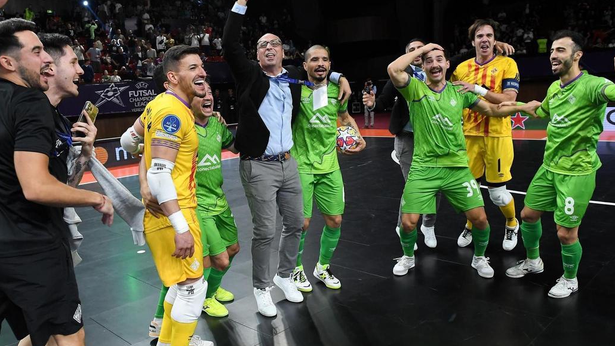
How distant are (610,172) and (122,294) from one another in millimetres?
8274

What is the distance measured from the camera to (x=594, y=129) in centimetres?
424

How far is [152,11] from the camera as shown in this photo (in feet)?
72.1

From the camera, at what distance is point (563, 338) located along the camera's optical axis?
364cm

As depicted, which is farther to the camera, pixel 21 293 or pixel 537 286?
pixel 537 286

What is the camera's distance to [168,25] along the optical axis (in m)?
21.4

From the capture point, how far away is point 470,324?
387 cm

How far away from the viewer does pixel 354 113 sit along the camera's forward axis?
78.5ft

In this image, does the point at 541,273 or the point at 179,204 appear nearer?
the point at 179,204

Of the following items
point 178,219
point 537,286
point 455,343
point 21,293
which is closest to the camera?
point 21,293

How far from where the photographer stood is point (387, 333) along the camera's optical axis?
3.79 m

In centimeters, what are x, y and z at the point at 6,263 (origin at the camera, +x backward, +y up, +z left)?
(-216, -40, 133)

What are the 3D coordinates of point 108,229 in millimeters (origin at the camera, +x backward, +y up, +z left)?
(-6860, -788, 2767)

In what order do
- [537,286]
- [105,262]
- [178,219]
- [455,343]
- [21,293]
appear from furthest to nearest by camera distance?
[105,262] > [537,286] > [455,343] > [178,219] > [21,293]

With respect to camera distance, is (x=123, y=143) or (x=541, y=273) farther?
(x=541, y=273)

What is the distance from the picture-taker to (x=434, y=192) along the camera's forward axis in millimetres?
4670

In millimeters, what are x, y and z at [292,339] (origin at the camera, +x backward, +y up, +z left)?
(-3737, -1243, 115)

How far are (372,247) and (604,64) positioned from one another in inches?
673

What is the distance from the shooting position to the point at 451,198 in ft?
15.5

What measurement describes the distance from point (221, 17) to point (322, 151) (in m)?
22.4

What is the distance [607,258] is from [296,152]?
10.8 feet

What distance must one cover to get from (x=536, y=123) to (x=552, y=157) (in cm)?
1253

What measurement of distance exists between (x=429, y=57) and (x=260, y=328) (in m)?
2.83
